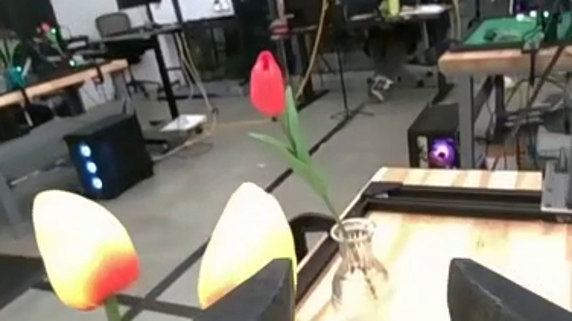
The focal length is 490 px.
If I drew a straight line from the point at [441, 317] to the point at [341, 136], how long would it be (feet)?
11.1 ft
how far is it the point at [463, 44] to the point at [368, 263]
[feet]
6.0 ft
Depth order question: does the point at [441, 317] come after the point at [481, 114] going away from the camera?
No
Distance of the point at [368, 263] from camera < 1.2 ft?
No
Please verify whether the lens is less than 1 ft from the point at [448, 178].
No
